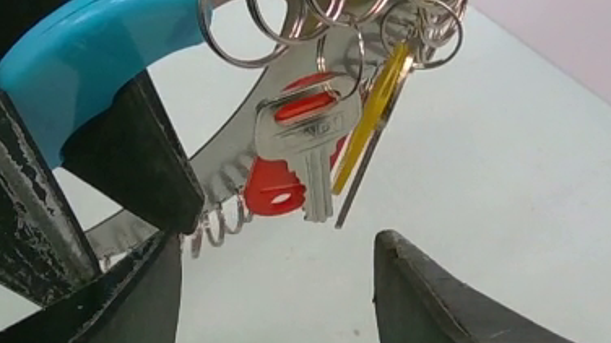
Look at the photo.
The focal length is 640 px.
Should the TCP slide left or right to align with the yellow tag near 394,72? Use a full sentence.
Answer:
To grasp the yellow tag near 394,72, the jaws have to slide right.
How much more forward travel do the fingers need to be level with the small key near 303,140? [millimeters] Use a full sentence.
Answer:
The fingertips would draw even with the small key near 303,140 after a forward move of 19 millimeters.
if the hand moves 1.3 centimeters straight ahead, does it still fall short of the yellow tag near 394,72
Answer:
Yes.
